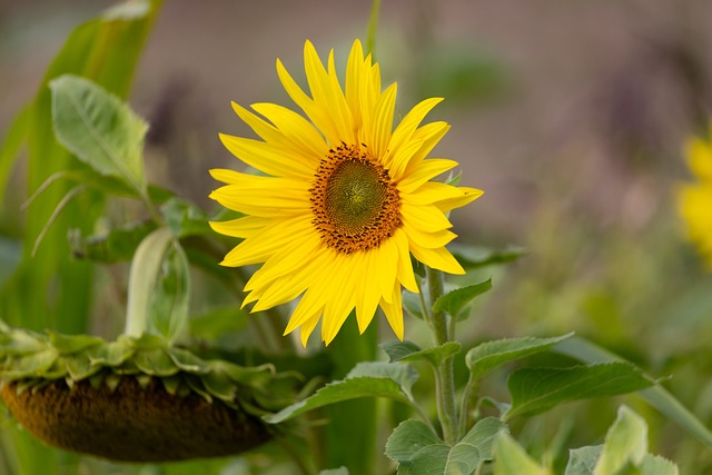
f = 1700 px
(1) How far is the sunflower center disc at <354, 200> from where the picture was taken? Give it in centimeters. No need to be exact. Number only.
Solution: 79
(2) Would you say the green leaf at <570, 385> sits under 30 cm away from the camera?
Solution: No.
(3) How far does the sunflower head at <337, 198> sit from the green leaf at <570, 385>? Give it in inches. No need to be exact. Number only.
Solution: 5
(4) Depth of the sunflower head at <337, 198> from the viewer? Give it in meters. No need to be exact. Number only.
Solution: 0.80
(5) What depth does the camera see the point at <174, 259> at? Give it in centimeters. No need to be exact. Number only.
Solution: 92
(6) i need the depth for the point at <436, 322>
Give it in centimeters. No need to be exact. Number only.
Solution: 79
